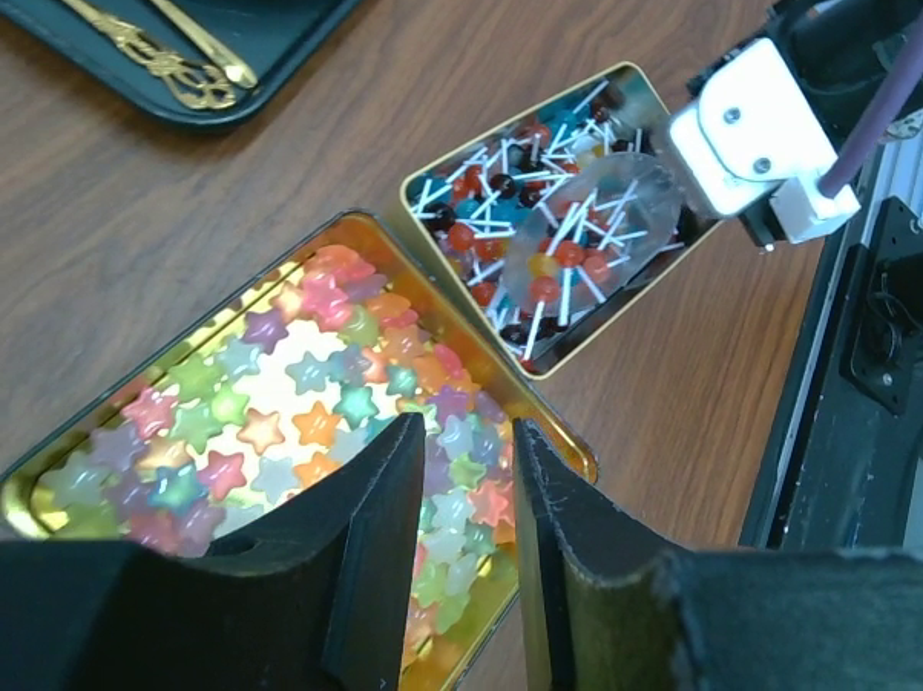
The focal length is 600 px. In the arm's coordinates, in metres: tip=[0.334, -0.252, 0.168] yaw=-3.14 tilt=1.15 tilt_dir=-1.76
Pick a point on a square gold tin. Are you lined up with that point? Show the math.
Square gold tin: pixel (448, 653)
Going straight down, the gripper lands at: (347, 459)
Error right in the image ≈ 0.048 m
Error up in the image ≈ -0.086 m
Image right, in the arm's axes = (cos(yaw), sin(yaw)) = (cos(-3.14), sin(-3.14)) = (-1.000, -0.002)
Image up, in the arm's axes = (-sin(yaw), cos(yaw)) = (0.002, -1.000)
Move = error right × image right + error up × image up = 0.048 × (-1.000, -0.002) + (-0.086) × (0.002, -1.000) = (-0.048, 0.086) m
New position = tip + move = (0.334, -0.252) + (-0.048, 0.086) = (0.286, -0.166) m
Distance to move = √((-0.048)² + 0.086²) = 0.098 m
Lined up (within 0.02 m)? 0.098 ≥ 0.02, so no
